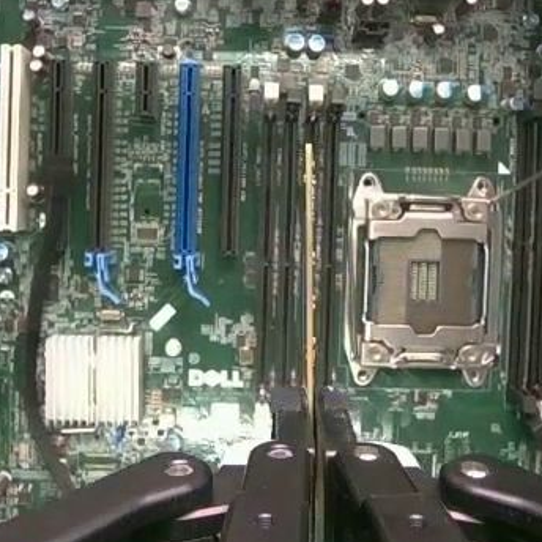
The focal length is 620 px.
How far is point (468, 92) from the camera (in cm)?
29.8
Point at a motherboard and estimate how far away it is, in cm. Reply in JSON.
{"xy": [342, 202], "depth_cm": 30.3}
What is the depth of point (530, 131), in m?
0.303
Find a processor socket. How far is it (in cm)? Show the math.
Position in the image: (423, 251)
Edges: (419, 368), (426, 195)
Span in pixels = √((426 - 419)² + (368 - 195)²) = 173 px
True span ≈ 8.4 cm
Depth = focal length × true span / span in pixels = 620 × 8.4 / 173 = 30.1 cm
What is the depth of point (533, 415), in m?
0.294
